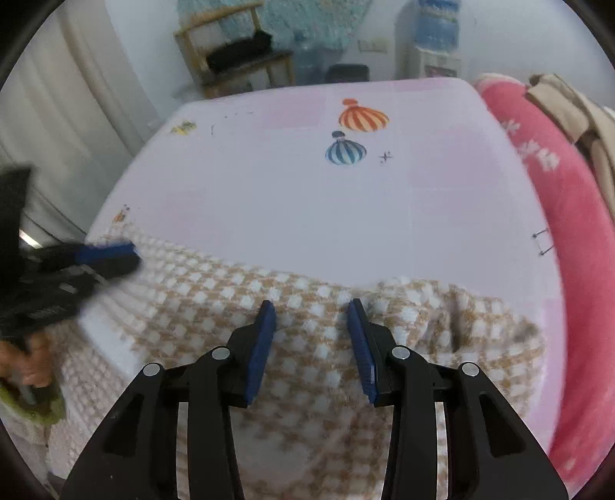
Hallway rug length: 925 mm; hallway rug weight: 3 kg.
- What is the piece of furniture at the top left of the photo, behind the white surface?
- It is a wooden chair with something dark on its seat.
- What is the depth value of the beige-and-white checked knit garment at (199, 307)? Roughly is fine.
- 13 centimeters
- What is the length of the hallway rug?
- The hallway rug is 925 mm long.
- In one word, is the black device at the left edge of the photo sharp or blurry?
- Blurry
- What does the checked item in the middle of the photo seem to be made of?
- Soft knitted or woven fabric
